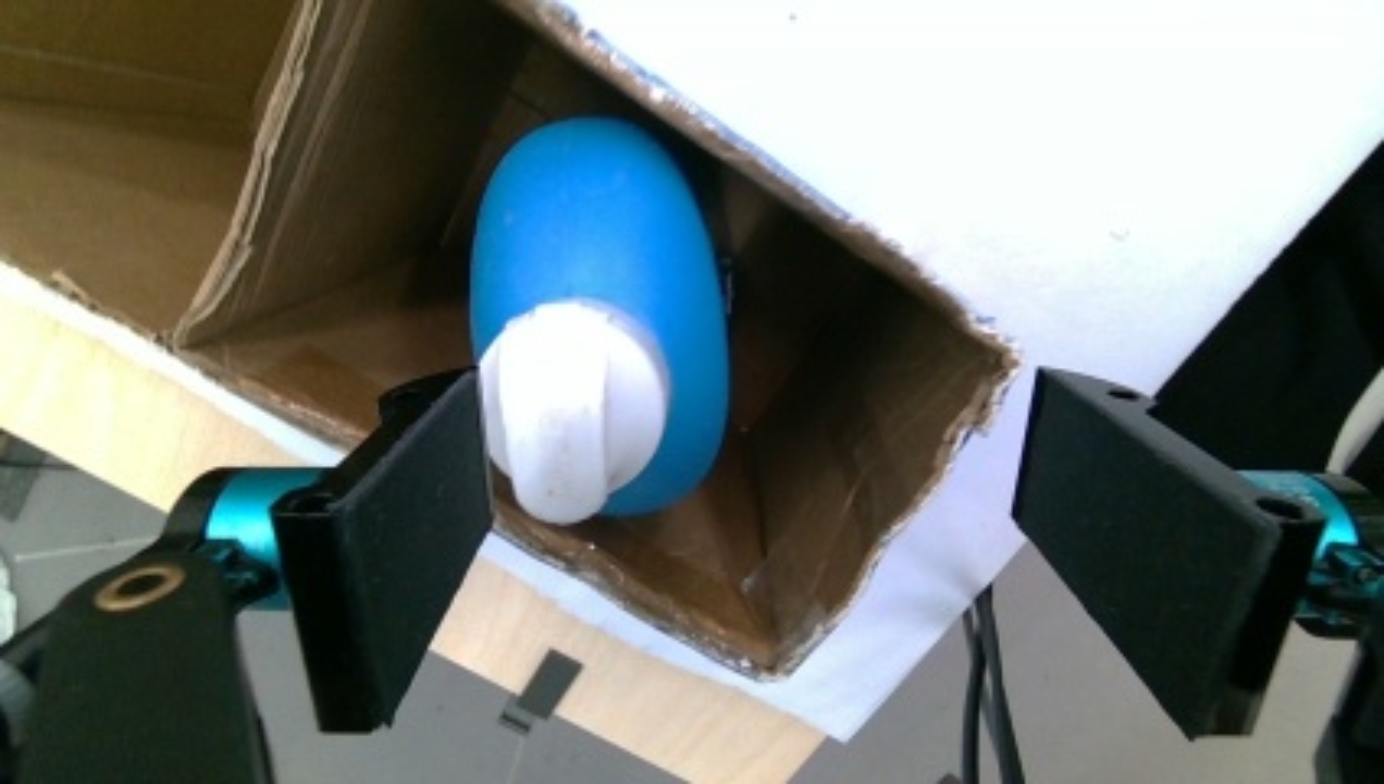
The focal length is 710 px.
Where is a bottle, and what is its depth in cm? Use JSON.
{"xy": [598, 305], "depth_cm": 12.0}
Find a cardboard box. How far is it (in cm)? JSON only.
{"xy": [252, 217], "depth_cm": 13.6}
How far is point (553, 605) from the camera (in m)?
0.373
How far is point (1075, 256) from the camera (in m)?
0.295
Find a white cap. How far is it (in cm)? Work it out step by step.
Pixel: (572, 374)
Edges: (568, 301), (584, 516)
Size in the image = sqrt((584 - 568)**2 + (516 - 301)**2) = 216 px
True size ~ 3.5 cm
Distance = focal length * true size / size in the image = 710 * 3.5 / 216 = 11.5 cm
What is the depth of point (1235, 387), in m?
0.408
